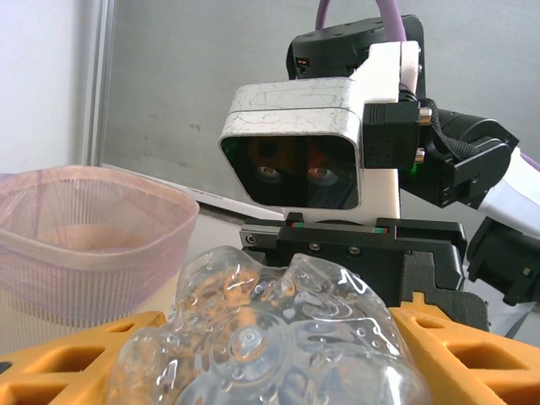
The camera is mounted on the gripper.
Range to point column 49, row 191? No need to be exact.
About 51 cm from the camera.
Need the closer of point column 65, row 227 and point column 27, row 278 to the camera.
Point column 27, row 278 is in front.
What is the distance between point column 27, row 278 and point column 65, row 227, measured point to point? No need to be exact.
About 23 cm apart.
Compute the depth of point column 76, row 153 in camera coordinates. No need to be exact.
Maybe 80 cm.
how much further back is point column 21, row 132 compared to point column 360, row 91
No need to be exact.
About 54 cm further away.
